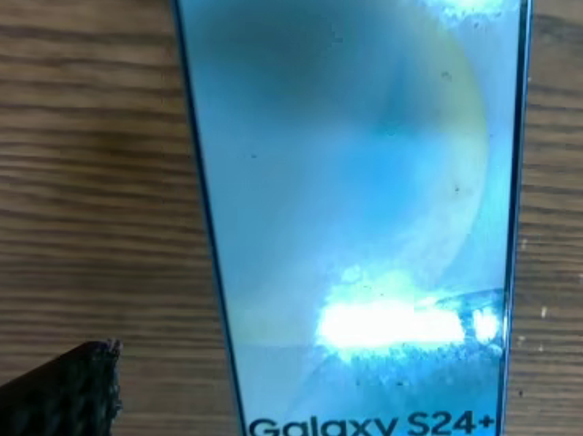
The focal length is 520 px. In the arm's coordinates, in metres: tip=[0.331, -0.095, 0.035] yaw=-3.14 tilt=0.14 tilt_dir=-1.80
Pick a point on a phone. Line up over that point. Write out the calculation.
Phone: pixel (351, 274)
Going straight down, the gripper lands at: (356, 278)
Offset right in the image ≈ -0.001 m
Offset up in the image ≈ 0.002 m
Image right, in the arm's axes = (cos(yaw), sin(yaw)) = (cos(-3.14), sin(-3.14)) = (-1.000, -0.002)
Image up, in the arm's axes = (-sin(yaw), cos(yaw)) = (0.002, -1.000)
Move = offset right × image right + offset up × image up = -0.001 × (-1.000, -0.002) + 0.002 × (0.002, -1.000) = (0.001, -0.002) m
Goal = tip + move = (0.331, -0.095) + (0.001, -0.002) = (0.332, -0.097) m
Length of the move = √(0.001² + (-0.002)²) = 0.002 m
Already lined up (within 0.02 m)? 0.002 < 0.02, so yes
